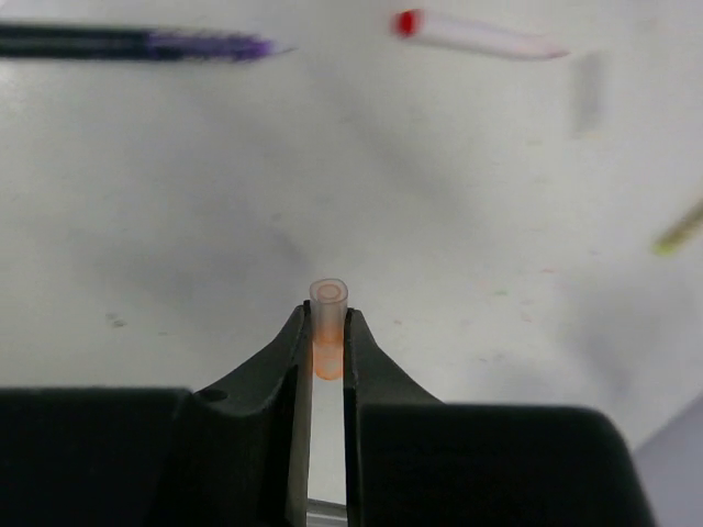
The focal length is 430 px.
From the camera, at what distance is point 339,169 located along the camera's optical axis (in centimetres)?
19.2

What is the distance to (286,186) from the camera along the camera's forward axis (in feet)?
0.611

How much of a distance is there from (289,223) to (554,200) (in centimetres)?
16.6

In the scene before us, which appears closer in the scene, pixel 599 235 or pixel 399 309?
pixel 399 309

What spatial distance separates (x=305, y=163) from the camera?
7.25 inches

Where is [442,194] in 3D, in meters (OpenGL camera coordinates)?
(0.048, 0.037, -0.223)

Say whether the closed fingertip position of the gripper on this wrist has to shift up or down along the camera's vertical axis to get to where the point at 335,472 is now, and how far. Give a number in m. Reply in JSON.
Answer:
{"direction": "down", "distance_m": 0.142}

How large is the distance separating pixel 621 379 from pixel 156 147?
0.501m

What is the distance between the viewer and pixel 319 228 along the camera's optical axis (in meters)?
0.205

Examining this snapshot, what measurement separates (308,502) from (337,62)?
31.8 cm

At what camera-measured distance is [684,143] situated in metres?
0.282

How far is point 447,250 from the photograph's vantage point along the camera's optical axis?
0.810ft

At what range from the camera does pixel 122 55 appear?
13.5 centimetres

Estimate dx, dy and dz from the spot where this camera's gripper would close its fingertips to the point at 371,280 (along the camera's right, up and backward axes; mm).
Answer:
(18, 10, -87)

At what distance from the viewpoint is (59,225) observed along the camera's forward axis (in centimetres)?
15.9

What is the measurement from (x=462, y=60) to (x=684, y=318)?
415 mm

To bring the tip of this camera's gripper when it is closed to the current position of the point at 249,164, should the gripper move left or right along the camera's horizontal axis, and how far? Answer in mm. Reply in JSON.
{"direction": "left", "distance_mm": 35}

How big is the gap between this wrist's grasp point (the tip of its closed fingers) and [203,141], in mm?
83

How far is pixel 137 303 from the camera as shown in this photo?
0.189m

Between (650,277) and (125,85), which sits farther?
(650,277)

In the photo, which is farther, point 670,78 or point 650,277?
point 650,277

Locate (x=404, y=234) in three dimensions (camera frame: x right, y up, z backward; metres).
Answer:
(0.029, 0.017, -0.227)

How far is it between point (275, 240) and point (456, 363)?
181mm

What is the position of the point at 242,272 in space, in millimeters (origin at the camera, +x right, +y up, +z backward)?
(-50, -3, -201)

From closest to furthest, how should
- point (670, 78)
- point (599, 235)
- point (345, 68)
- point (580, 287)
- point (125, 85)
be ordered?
1. point (125, 85)
2. point (345, 68)
3. point (670, 78)
4. point (599, 235)
5. point (580, 287)

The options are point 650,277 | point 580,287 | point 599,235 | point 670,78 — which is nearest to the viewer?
point 670,78

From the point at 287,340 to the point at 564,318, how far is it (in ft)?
0.979
